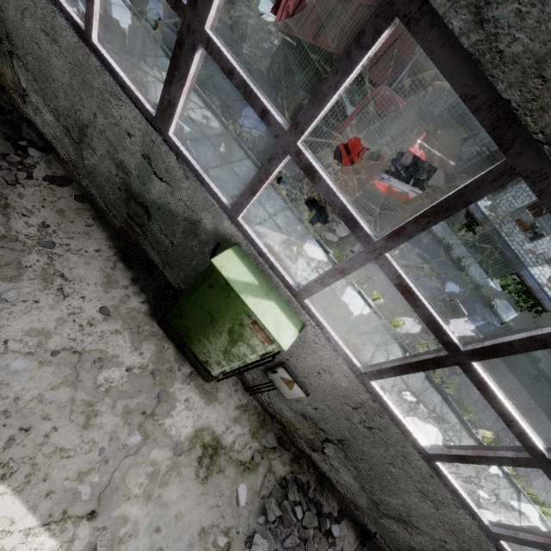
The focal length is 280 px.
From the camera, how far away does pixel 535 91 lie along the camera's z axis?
1.55m

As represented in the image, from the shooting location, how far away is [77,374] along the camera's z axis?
402 cm

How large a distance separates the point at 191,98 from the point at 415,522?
36.7ft

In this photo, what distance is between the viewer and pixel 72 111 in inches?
163

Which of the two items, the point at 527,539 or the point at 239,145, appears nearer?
the point at 527,539

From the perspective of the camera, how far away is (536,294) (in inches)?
717

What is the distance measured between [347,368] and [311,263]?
5005 millimetres

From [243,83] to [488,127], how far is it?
1.99 meters

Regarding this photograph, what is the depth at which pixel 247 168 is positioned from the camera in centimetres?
848

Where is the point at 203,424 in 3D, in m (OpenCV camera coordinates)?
(-1.21, 2.52, 4.66)

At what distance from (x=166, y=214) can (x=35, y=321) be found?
245 cm

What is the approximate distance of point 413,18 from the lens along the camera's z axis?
1.71m

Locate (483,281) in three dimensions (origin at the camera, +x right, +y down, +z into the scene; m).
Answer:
(12.43, 0.33, 16.47)

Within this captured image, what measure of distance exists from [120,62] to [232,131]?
330 cm

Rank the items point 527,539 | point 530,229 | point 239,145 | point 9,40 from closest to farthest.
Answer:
point 527,539, point 9,40, point 239,145, point 530,229

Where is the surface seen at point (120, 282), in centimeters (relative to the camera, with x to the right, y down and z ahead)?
(-276, 13, 489)

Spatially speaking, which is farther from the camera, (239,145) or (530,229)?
(530,229)

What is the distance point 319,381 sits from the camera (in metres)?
3.93

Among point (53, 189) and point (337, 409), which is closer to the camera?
point (337, 409)

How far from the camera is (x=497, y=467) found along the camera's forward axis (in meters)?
9.05

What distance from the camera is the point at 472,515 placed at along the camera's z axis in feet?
11.6

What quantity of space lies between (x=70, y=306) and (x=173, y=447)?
2.72m

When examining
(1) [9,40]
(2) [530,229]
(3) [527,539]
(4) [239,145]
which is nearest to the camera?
(3) [527,539]
